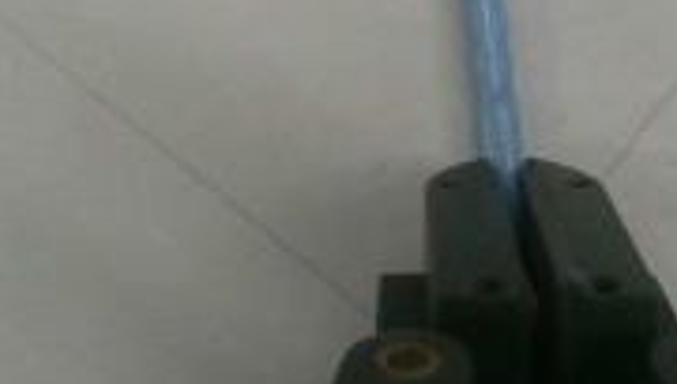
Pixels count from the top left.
Is the surface at (39, 163) more distant from the camera than 22 centimeters?
no

Measure the straight-line distance from the surface at (137, 205) to the surface at (39, 163). (in centimeters)
1.6

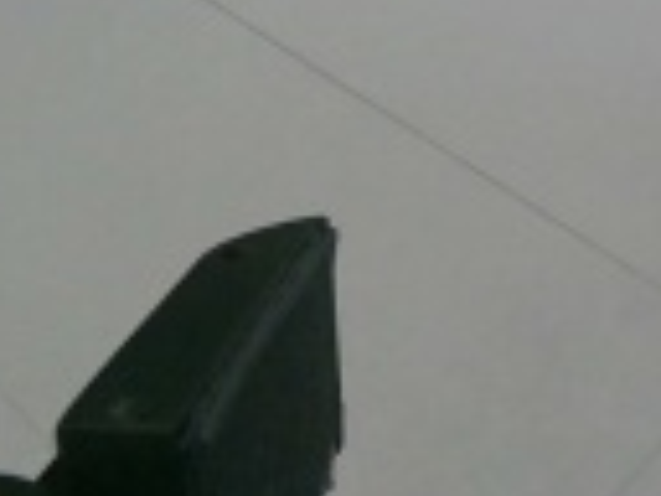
Is the surface at (395, 43) more distant from the camera than 50 centimeters?
no

Measure the straight-line distance from the surface at (539, 136) to the surface at (601, 359). (in centimeters)
5.6

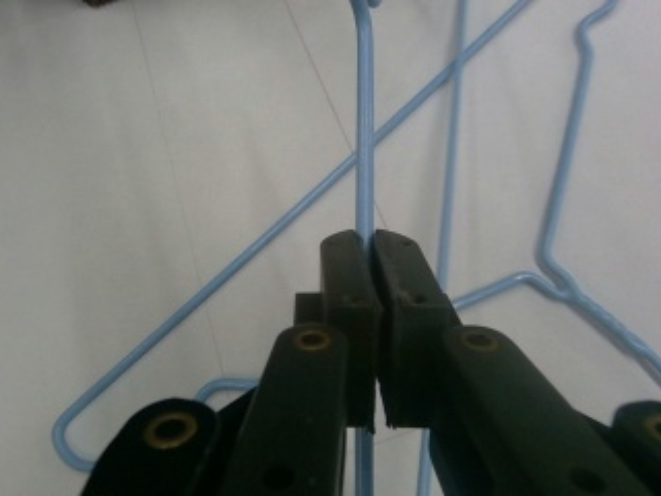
Is the surface at (203, 38) more distant from the camera than 10 centimeters?
yes

Measure the straight-line distance from the surface at (527, 83) to the surface at (511, 52). (in centimeters)
2.3

